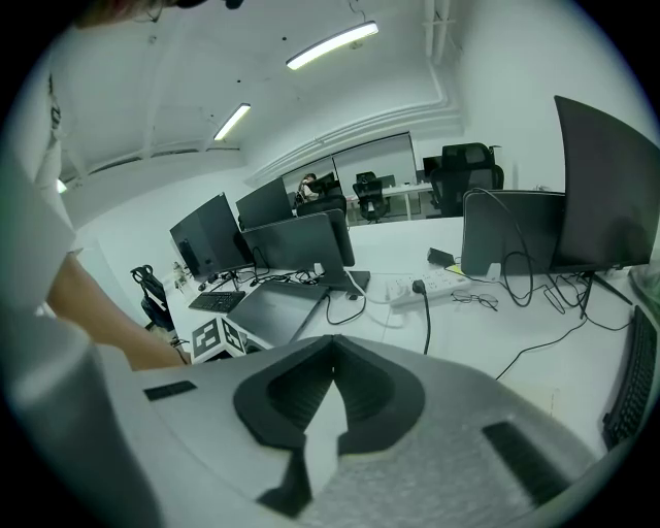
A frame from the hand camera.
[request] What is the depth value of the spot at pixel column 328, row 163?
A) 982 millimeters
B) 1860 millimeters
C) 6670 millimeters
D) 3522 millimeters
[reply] D) 3522 millimeters
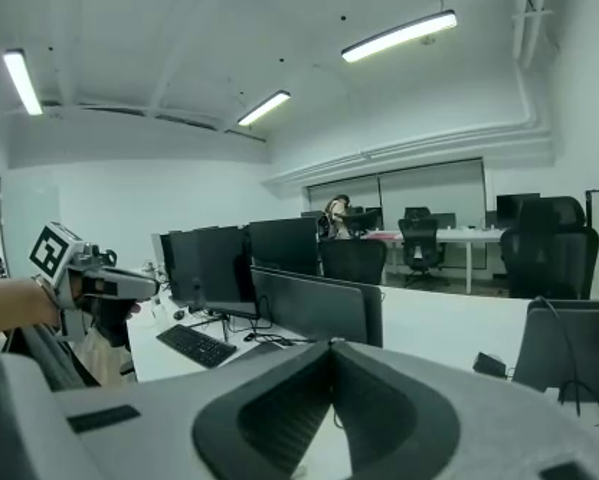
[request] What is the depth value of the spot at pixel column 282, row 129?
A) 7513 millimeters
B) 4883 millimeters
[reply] B) 4883 millimeters
